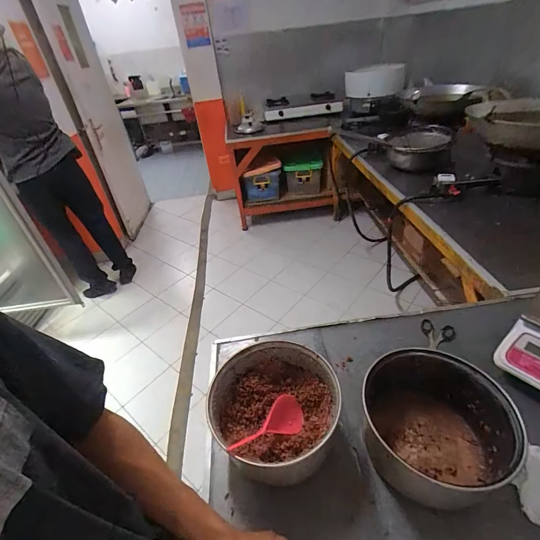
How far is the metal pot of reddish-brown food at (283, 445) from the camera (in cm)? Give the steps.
Edges: (273, 340), (273, 486)
Actual size ≈ 27.5 cm
Size in the image = 486 − 340 = 146 px
Focal length ≈ 310 px
Depth = focal length × actual size ÷ size in the image = 310 × 27.5 ÷ 146 = 58.4 cm
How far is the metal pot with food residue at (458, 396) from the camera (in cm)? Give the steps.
Edges: (363, 429), (526, 429)
Actual size ≈ 28.4 cm
Size in the image = 526 − 363 = 163 px
Depth = focal length × actual size ÷ size in the image = 310 × 28.4 ÷ 163 = 54.0 cm
